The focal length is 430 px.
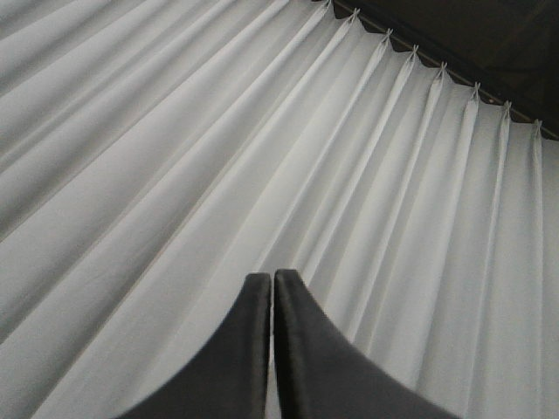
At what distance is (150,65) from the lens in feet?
3.65

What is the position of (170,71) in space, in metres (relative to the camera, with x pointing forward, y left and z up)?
(1.142, 0.256, 0.318)

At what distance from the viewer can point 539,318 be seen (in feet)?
3.79

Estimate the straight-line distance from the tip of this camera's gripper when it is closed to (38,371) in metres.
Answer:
0.76

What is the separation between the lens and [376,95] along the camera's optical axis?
1422mm

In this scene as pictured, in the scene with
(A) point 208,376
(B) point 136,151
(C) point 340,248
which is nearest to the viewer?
(A) point 208,376

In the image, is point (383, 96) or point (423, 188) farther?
point (383, 96)

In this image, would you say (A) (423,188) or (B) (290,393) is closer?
(B) (290,393)

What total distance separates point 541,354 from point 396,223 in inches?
18.93

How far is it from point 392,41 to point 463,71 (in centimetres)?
29.5

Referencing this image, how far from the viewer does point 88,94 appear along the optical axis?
1.02 meters

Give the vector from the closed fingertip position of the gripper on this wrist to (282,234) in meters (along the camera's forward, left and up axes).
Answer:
(0.864, -0.032, -0.067)

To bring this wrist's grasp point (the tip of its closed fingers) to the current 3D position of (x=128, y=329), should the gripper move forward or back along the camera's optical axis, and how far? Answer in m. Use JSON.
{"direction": "forward", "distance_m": 0.681}

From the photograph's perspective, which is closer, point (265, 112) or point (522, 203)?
point (265, 112)

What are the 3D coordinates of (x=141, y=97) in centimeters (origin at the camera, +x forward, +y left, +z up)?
(106.2, 31.1, 23.1)

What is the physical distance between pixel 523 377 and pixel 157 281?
2.960ft

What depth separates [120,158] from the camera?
0.95 metres

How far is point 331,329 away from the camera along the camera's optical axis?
0.285 ft

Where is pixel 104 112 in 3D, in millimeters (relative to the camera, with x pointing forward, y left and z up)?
(996, 374, 182)

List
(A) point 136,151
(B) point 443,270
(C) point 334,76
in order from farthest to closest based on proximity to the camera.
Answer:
(C) point 334,76, (B) point 443,270, (A) point 136,151

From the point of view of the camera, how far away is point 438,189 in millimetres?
1285

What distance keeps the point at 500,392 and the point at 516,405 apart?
0.05m

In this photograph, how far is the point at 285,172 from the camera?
3.583 ft

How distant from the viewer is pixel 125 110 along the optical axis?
1025 millimetres

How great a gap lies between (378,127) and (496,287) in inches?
21.80

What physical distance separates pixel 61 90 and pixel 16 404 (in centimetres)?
65.0

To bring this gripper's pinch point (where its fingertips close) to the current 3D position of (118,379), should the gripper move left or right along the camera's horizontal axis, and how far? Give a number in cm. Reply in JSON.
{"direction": "left", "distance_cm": 26.2}
